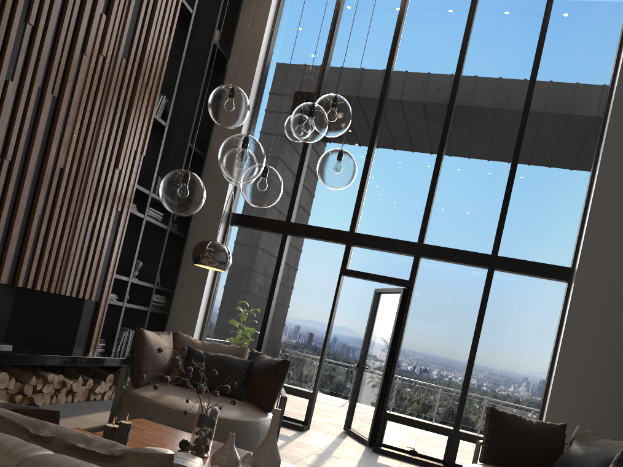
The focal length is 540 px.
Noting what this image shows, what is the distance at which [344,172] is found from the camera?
3.16 metres

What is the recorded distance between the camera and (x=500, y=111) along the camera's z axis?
265 inches

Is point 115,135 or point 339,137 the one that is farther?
point 339,137

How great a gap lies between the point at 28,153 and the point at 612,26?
633 cm

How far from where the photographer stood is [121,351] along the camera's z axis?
625cm

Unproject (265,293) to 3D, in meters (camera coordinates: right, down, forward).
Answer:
(-0.60, 0.78, 7.00)

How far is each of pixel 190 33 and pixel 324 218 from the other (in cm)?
266

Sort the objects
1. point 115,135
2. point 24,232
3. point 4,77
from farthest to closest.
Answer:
point 115,135 → point 24,232 → point 4,77

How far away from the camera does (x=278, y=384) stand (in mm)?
4672

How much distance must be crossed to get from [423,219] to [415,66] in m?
2.01

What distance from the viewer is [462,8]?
23.6ft

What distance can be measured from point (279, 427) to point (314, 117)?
3.02 metres

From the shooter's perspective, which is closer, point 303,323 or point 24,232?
point 24,232

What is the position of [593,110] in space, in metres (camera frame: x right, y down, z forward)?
(3.20, -1.37, 6.42)

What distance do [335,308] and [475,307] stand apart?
5.46 ft

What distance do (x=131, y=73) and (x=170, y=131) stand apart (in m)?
1.50

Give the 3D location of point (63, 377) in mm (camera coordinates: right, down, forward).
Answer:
(-2341, 1351, 4919)

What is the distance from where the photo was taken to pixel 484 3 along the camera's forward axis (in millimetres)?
7115

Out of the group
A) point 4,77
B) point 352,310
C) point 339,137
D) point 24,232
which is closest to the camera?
point 4,77

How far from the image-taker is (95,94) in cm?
517

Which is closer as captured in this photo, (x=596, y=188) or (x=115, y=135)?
(x=115, y=135)

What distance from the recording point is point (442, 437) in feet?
19.4

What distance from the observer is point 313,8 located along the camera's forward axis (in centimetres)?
780
